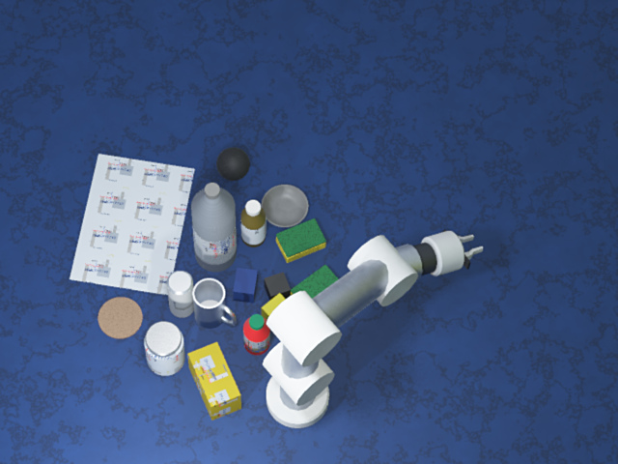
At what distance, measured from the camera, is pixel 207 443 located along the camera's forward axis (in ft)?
13.816

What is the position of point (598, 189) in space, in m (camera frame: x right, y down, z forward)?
(0.621, -0.090, 4.461)

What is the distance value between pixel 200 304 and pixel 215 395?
7.48 inches

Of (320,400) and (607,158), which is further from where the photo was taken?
(607,158)

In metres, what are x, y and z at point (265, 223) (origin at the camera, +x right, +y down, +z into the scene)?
(-0.091, -0.017, 4.322)

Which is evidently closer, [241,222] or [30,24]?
[241,222]

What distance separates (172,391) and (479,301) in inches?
26.31

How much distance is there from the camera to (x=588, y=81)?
14.990 ft

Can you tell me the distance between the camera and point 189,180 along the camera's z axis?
4.452m

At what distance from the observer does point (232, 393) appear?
4.166 m

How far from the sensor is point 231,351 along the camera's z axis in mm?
4294

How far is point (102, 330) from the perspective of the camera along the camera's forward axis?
430.3cm

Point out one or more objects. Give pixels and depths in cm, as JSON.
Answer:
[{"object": "jar", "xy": [164, 348], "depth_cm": 416.8}, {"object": "sponge", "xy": [300, 241], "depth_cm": 436.2}]

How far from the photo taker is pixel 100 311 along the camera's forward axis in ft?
14.174

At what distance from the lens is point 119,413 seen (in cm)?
423.4

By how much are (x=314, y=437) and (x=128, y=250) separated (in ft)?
1.858

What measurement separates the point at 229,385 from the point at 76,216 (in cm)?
53.3
